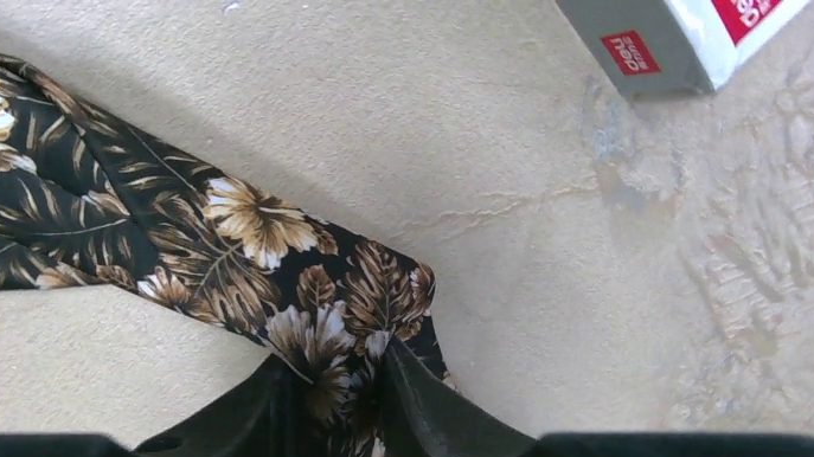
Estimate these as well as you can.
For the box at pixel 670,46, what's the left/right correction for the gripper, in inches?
2.8 inches right

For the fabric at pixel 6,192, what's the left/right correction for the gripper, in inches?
2.9 inches left

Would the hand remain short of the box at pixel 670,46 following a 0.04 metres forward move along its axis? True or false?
False

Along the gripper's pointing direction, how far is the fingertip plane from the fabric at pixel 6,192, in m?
0.007 metres

